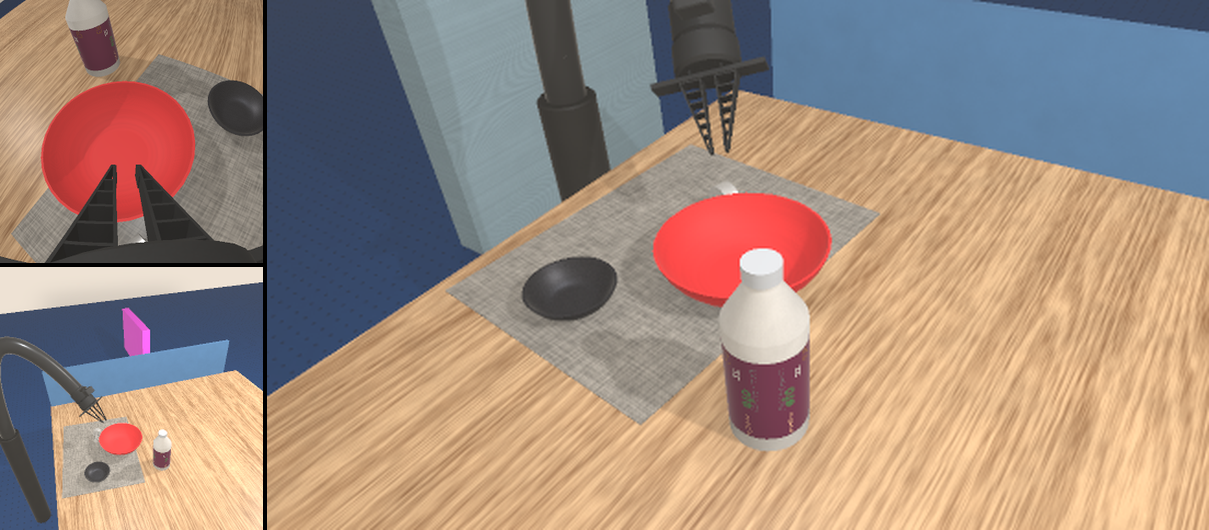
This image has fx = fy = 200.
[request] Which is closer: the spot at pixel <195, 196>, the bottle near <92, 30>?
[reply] the spot at pixel <195, 196>
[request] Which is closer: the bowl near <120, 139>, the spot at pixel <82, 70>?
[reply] the bowl near <120, 139>
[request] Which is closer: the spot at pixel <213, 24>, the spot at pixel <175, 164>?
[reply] the spot at pixel <175, 164>
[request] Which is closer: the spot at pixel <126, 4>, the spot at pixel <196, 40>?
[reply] the spot at pixel <196, 40>
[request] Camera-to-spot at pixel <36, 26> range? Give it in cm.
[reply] around 51.1 cm
